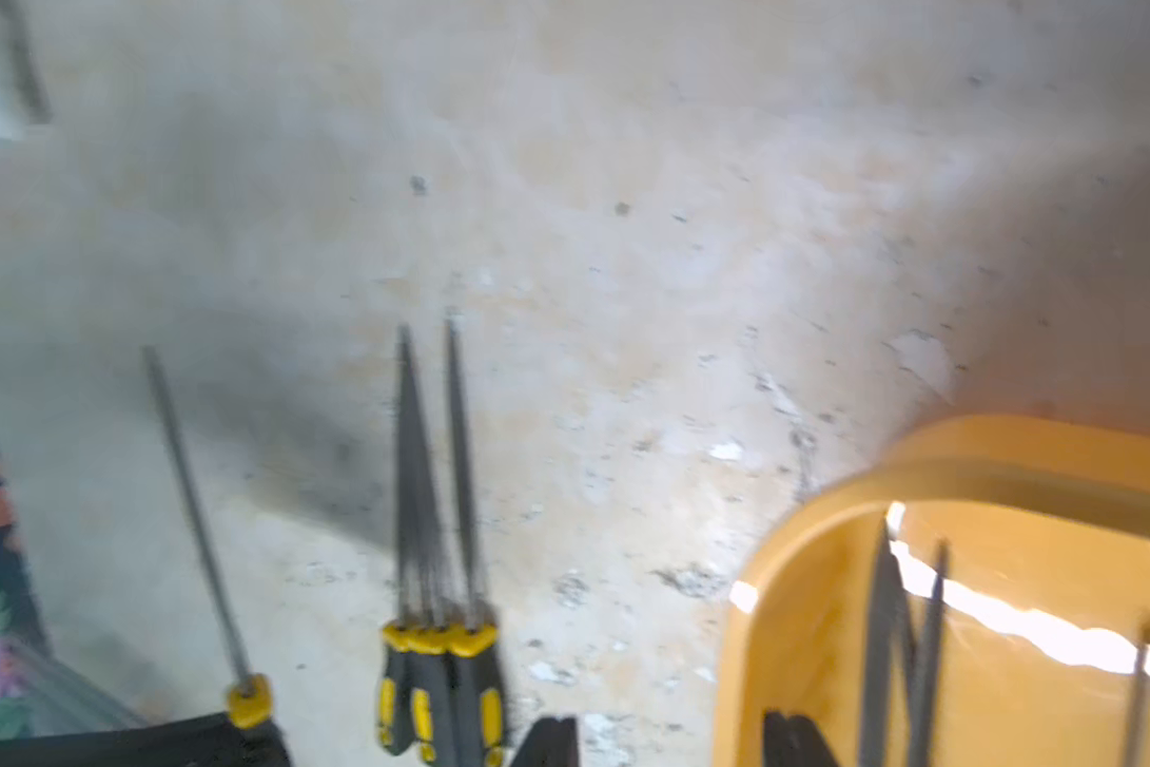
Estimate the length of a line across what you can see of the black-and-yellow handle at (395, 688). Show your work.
Actual size: about 5.8 cm
Edges: (395, 624), (395, 754)
Size in the image = 754 - 624 = 130 px
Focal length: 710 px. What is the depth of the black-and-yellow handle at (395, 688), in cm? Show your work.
Depth = focal length * actual size / size in the image = 710 * 5.8 / 130 = 31.7 cm
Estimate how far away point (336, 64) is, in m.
0.257
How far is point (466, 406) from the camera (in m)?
0.263
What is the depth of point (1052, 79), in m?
0.153
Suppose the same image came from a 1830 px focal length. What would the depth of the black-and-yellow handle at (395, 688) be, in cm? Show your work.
Depth = focal length * actual size / size in the image = 1830 * 5.8 / 130 = 81.6 cm
